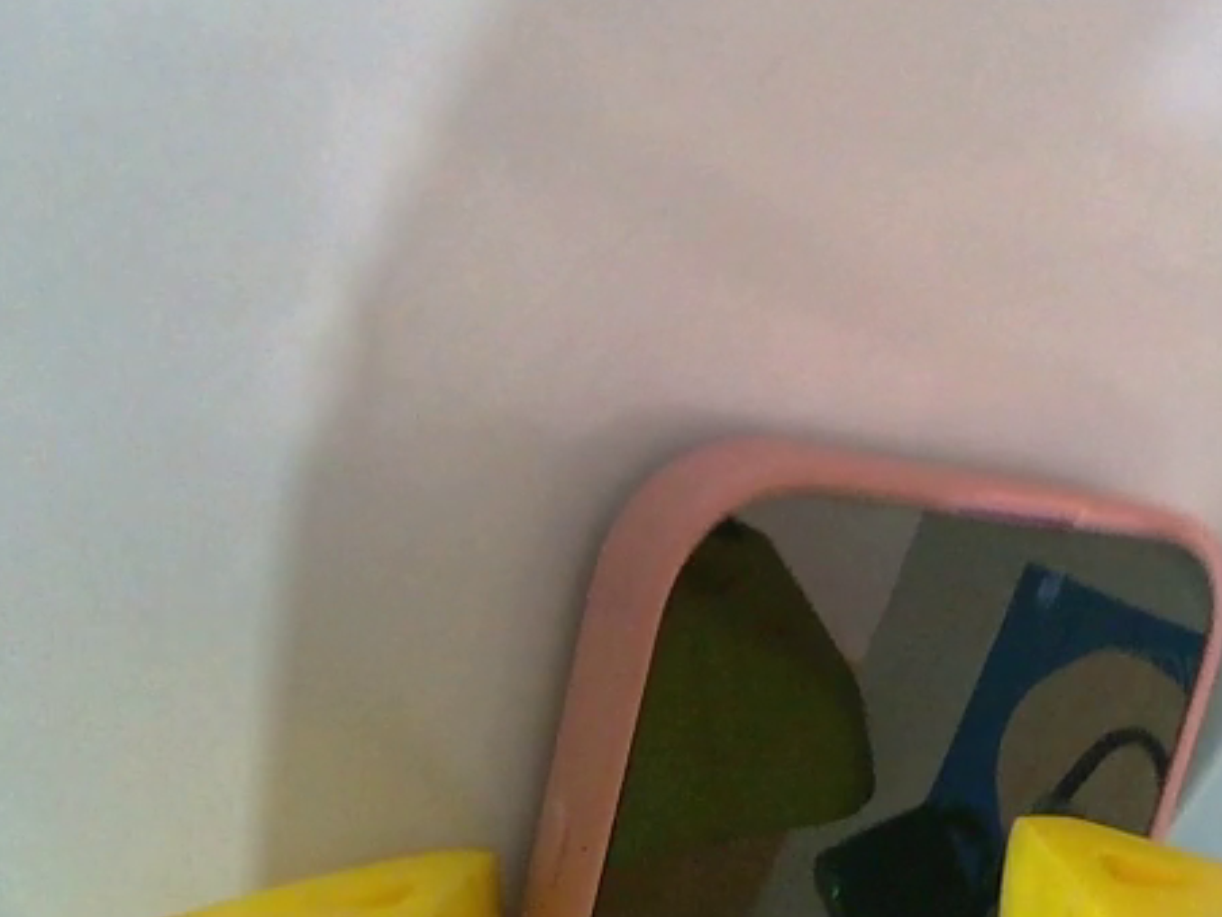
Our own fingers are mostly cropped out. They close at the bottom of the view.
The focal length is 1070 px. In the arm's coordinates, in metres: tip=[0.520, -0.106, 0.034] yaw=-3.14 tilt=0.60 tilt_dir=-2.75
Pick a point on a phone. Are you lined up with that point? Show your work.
Phone: at (890, 750)
Spot straight below the gripper: (732, 860)
Gap right in the picture: about 0.017 m
Gap up in the picture: about 0.006 m
Picture right, in the arm's axes = (cos(yaw), sin(yaw)) = (cos(-3.14), sin(-3.14)) = (-1.000, -0.002)
Picture up, in the arm's axes = (-sin(yaw), cos(yaw)) = (0.002, -1.000)
Move = gap right * picture right + gap up * picture up = 0.017 * (-1.000, -0.002) + 0.006 * (0.002, -1.000) = (-0.017, -0.006) m
Goal = tip + move = (0.520, -0.106) + (-0.017, -0.006) = (0.503, -0.112) m
Length of the move = sqrt((-0.017)^2 + (-0.006)^2) = 0.018 m
Lined up (within 0.02 m)? 0.018 < 0.02, so yes
